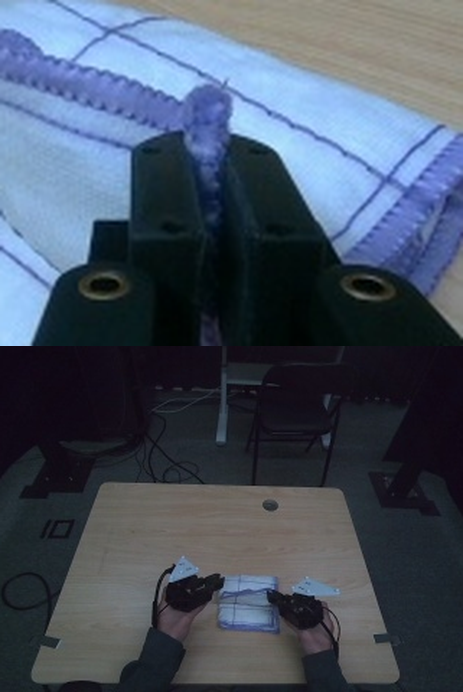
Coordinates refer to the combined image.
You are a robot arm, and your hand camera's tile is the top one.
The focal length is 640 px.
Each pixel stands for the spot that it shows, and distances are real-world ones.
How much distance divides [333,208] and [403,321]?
7.9cm

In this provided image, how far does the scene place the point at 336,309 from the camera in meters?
0.067

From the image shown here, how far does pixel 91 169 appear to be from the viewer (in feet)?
0.330

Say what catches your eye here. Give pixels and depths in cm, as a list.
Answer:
- purple hem [205,120]: 9.2 cm

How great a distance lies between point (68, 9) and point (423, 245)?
12.3 cm

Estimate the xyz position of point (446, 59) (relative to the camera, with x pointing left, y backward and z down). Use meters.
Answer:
(-0.066, -0.209, -0.036)

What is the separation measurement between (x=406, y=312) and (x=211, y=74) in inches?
4.45

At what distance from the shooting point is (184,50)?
0.177 metres

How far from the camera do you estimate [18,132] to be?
106mm

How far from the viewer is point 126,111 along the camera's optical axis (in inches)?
3.88

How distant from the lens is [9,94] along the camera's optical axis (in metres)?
0.106

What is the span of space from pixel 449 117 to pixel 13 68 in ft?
0.436

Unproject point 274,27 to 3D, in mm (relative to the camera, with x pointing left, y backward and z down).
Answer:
(-14, -225, -51)

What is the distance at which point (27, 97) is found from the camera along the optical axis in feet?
0.339

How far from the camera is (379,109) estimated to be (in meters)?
0.159
